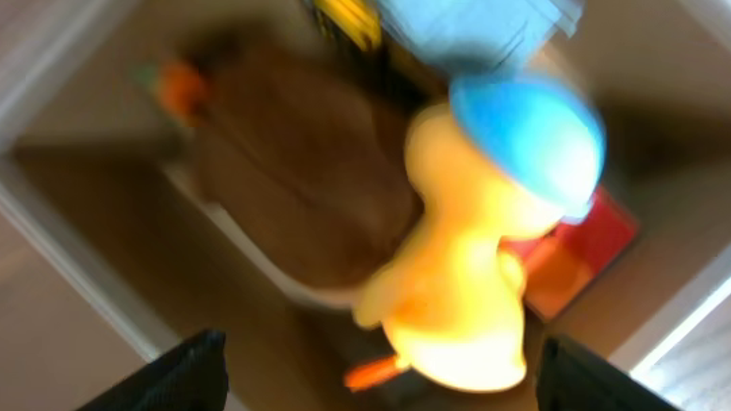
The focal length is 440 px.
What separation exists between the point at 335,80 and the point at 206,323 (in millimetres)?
95

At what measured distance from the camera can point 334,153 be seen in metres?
0.137

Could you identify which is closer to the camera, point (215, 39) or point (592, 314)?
point (592, 314)

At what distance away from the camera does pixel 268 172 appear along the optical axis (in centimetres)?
13.4

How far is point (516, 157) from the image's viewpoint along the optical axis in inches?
4.60

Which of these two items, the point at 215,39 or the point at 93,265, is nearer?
the point at 93,265

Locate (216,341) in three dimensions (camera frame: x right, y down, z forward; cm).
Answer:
(-3.2, 2.9, 9.4)

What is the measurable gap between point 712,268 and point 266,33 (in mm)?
197

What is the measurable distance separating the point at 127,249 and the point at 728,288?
0.183 metres

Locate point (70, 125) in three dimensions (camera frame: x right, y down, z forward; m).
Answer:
(-0.107, -0.029, 0.160)

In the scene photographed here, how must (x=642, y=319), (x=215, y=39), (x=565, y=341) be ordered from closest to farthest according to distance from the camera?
(x=565, y=341), (x=642, y=319), (x=215, y=39)

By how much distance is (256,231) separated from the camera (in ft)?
0.465

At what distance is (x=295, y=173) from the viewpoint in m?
0.133

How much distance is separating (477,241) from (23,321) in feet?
0.820

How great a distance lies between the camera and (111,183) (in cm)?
17.5

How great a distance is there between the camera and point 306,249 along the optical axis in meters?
0.138

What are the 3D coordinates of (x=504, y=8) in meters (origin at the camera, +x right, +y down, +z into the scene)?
(0.047, -0.067, 0.146)

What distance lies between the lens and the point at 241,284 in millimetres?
201

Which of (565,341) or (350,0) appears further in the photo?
(350,0)

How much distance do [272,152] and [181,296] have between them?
0.207 feet

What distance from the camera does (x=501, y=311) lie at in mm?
128

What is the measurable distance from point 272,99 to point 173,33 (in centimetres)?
5.6

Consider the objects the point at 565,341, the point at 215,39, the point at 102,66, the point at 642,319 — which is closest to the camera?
the point at 565,341
